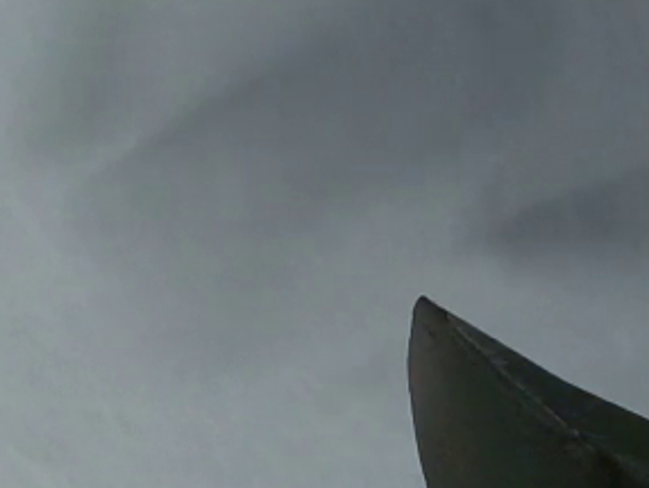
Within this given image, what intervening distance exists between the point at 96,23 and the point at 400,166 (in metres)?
0.063

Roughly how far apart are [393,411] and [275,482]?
35mm

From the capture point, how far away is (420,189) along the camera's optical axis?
170 mm

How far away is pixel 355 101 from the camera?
0.163 m

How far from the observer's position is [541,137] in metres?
0.163

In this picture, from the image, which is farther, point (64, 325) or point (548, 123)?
point (64, 325)

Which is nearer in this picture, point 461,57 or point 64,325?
point 461,57

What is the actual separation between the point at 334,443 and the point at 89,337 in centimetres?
5.9

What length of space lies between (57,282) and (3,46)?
0.173 feet

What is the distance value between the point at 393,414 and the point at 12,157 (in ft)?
0.317

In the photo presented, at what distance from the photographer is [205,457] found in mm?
207

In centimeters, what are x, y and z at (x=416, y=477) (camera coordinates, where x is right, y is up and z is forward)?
(1.9, -5.1, 20.1)

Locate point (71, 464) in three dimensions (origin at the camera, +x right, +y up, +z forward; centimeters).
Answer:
(-6.2, -5.4, 21.3)

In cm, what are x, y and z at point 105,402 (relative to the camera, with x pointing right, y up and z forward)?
(-5.1, -3.7, 20.3)

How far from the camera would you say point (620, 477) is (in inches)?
3.30

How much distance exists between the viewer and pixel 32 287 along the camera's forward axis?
19.1cm

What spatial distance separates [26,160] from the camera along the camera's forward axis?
6.94 inches

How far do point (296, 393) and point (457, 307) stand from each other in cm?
4.0

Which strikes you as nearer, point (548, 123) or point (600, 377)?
point (548, 123)

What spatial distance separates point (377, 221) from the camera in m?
0.174

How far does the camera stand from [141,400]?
20.1 cm
